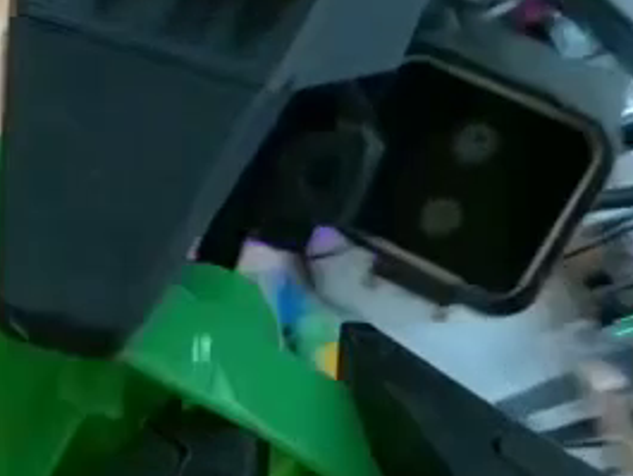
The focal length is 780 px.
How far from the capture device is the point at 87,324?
65 millimetres

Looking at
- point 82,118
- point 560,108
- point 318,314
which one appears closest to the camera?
point 82,118

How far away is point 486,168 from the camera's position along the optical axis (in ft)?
0.496

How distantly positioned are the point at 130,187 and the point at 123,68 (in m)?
0.014

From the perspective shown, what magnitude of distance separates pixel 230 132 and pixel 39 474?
0.044 metres

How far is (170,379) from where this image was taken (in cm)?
7.6

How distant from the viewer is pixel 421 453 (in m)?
0.072

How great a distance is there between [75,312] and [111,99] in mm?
23

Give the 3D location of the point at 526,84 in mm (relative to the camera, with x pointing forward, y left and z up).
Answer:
(143, -37, 28)

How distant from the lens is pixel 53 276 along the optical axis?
0.065 meters

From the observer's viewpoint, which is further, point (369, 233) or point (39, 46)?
point (369, 233)

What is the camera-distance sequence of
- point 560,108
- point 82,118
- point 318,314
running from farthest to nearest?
point 318,314 → point 560,108 → point 82,118

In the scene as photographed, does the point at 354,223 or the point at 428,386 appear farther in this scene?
the point at 354,223

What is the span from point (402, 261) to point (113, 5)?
0.305 feet

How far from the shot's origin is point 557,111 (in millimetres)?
144

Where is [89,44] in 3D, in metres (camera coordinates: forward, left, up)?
(0.078, 0.024, 0.020)

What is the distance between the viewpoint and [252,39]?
0.088m

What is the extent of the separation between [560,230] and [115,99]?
0.329 feet

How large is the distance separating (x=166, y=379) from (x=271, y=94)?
0.033 m

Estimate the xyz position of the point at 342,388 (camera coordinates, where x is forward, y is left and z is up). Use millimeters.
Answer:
(96, -3, -18)

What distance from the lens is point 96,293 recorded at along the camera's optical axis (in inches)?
2.62

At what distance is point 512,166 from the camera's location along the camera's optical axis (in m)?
0.150
